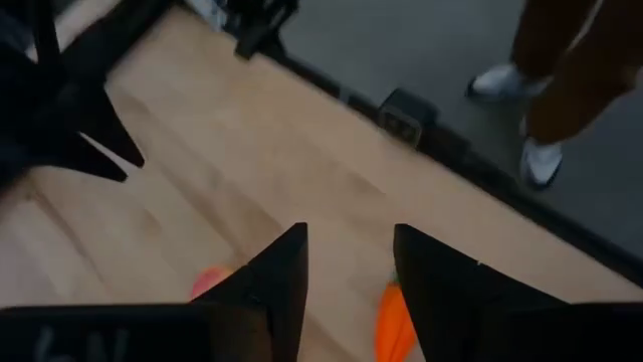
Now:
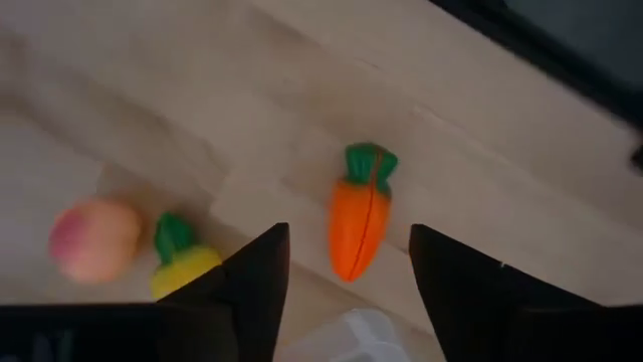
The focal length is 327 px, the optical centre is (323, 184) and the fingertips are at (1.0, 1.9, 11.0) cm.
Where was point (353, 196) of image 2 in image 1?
[392, 302]
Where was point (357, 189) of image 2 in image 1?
[396, 297]
